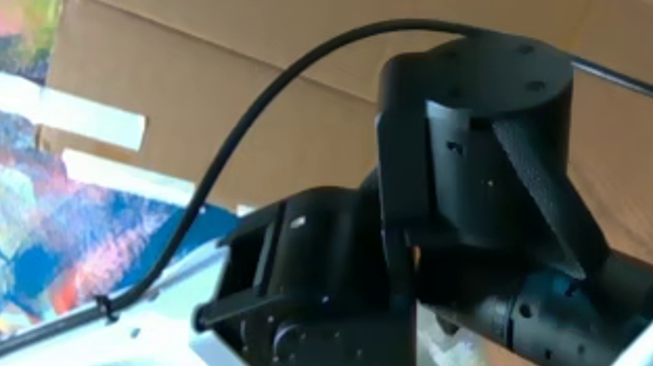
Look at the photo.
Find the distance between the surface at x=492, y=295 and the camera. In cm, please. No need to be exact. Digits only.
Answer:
25
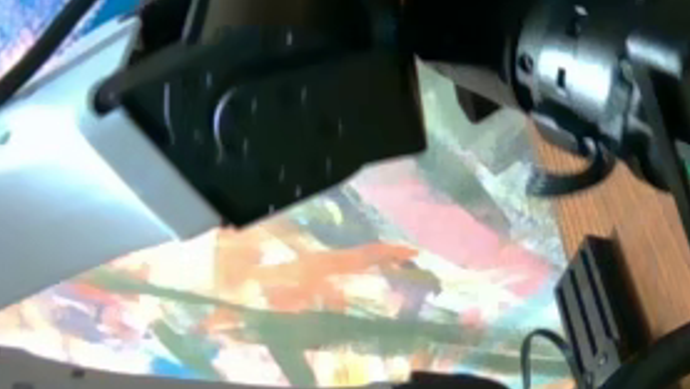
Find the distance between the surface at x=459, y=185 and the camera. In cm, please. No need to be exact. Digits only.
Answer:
102
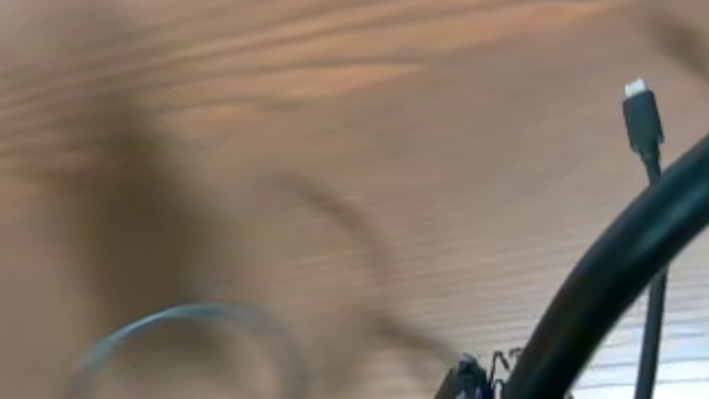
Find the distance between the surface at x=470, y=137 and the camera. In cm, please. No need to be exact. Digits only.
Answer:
33
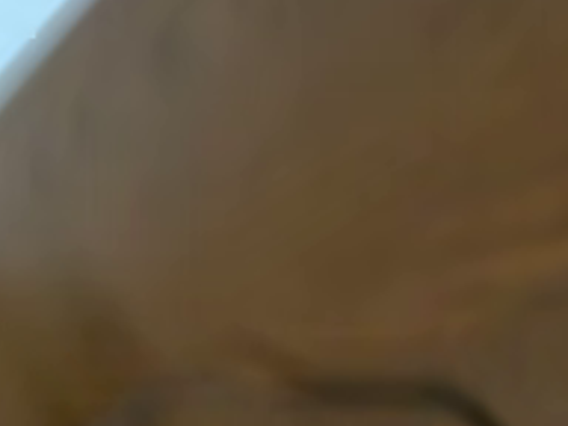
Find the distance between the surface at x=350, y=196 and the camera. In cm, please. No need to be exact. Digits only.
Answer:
47
